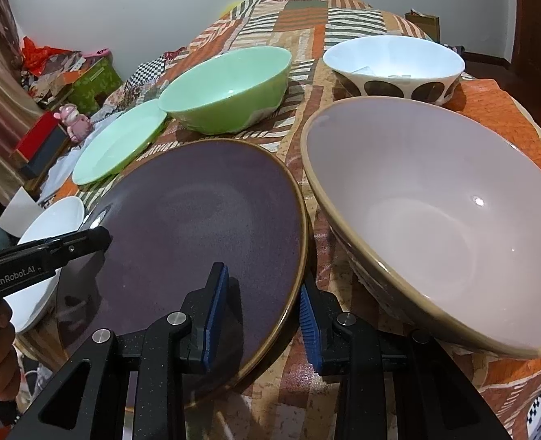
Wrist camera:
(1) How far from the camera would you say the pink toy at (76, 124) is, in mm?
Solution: I'd say 787 mm.
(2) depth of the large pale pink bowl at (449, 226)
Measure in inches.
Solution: Depth: 4.6 in.
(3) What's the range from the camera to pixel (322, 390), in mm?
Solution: 82 mm or so.
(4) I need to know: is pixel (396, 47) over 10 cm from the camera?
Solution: yes
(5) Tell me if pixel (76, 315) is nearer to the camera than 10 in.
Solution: yes
